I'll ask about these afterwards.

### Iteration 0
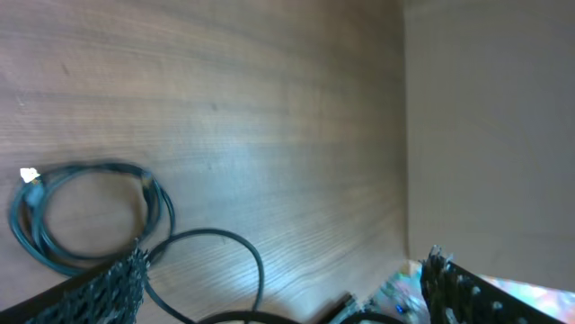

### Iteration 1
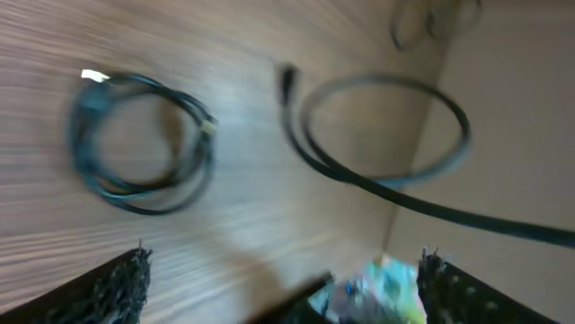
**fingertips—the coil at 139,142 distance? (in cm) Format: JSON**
{"answer_cm": 20.9}

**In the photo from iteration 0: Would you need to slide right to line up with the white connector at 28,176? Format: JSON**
{"answer": false}

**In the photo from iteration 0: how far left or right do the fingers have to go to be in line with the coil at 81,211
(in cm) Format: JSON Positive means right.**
{"right_cm": -19.1}

